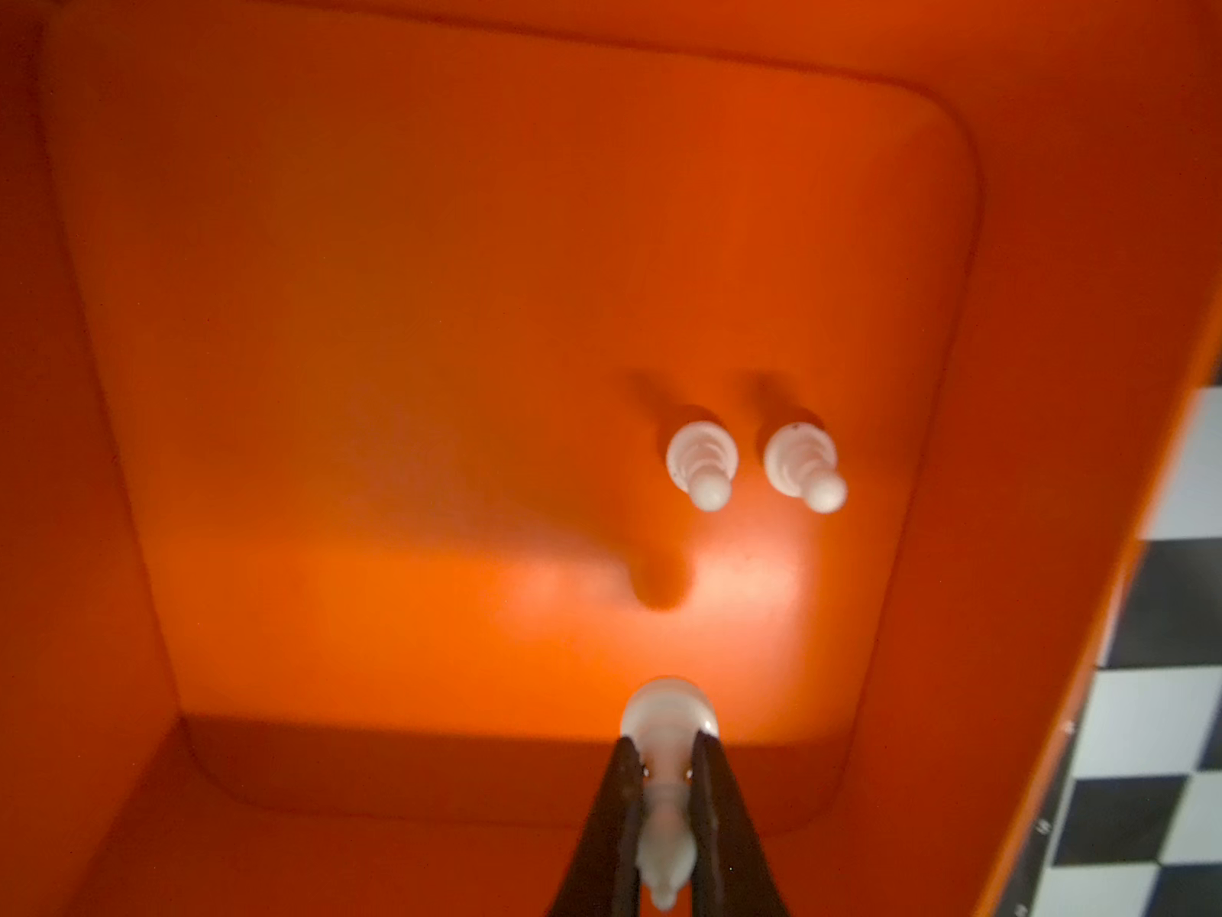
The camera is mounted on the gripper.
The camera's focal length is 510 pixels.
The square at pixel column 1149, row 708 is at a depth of 12.8 centimeters.
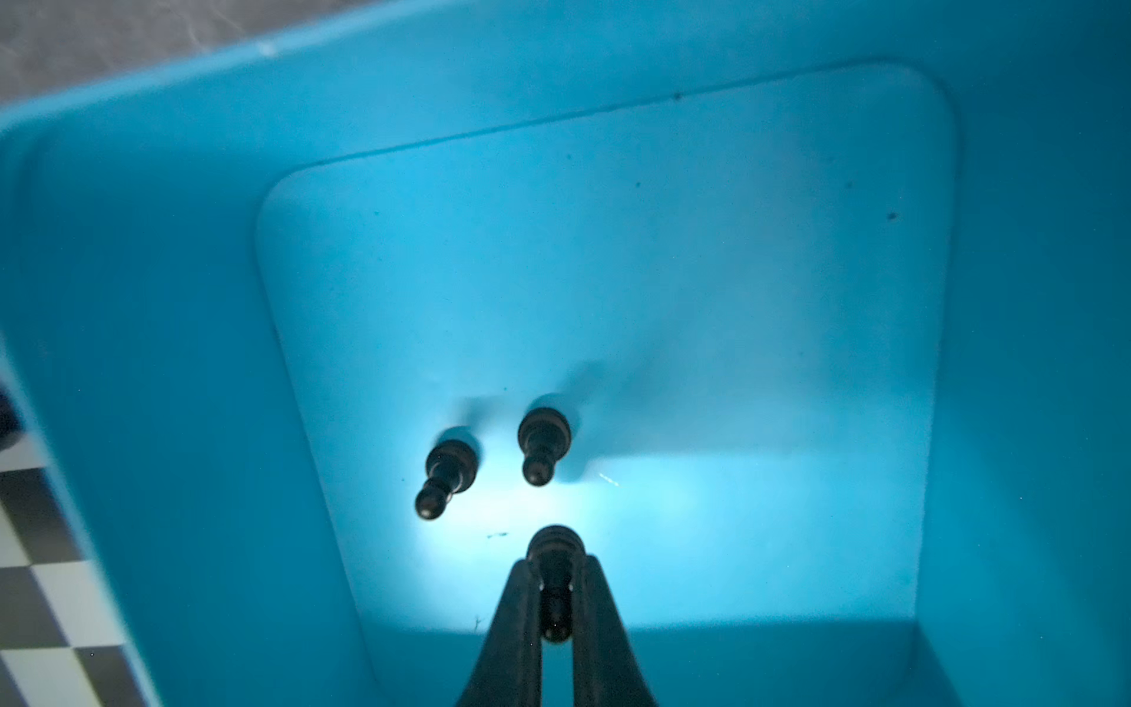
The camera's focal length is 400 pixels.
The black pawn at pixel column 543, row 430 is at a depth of 11.0 centimeters.
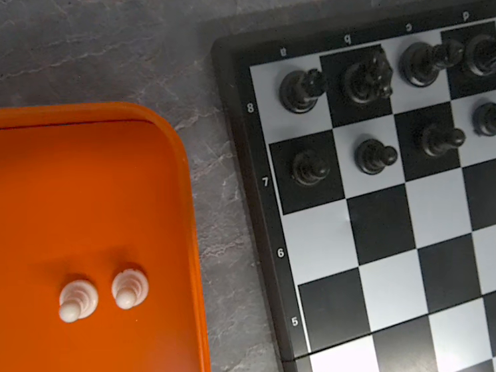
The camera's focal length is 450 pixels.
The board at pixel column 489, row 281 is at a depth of 23.1 centimeters.
